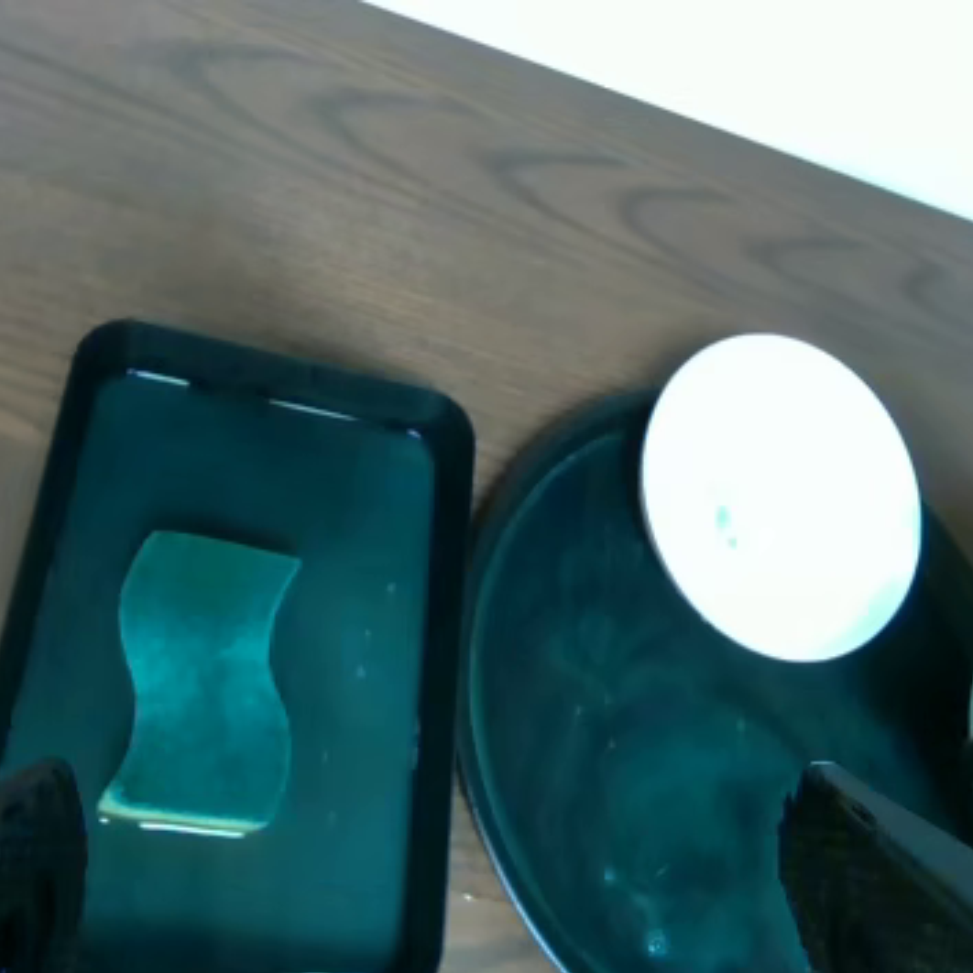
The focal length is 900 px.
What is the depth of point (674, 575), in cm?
47.4
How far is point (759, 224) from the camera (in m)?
0.622
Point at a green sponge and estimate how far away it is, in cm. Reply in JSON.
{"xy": [199, 781], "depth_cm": 35.0}
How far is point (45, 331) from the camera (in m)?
0.427
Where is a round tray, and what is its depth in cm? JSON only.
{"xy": [644, 732], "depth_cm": 45.0}
